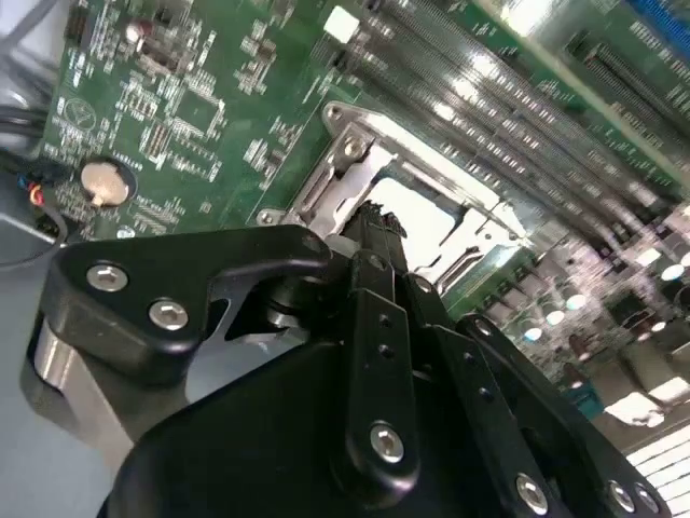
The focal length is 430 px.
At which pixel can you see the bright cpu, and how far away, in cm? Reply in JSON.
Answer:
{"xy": [431, 220], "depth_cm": 17.9}

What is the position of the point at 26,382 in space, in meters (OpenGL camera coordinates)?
(-0.058, -0.023, -0.078)

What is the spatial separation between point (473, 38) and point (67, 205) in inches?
7.24

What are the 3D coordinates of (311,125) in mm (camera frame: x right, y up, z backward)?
(-12, 51, -167)

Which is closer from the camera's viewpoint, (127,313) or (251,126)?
(127,313)

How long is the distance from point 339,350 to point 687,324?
0.665 feet

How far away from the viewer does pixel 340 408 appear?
0.068 meters

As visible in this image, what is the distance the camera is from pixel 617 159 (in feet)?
0.542

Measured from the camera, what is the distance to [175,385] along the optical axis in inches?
2.80

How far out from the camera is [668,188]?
169mm

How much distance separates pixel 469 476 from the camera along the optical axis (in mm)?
69

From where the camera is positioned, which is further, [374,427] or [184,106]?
[184,106]

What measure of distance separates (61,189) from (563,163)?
214mm

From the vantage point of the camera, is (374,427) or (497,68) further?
(497,68)

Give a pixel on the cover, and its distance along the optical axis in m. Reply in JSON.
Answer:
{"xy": [361, 162], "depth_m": 0.168}

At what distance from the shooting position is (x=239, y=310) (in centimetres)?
10.4

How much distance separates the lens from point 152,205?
19.2 cm

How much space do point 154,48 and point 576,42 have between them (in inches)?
5.82

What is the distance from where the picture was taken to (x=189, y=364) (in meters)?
0.070
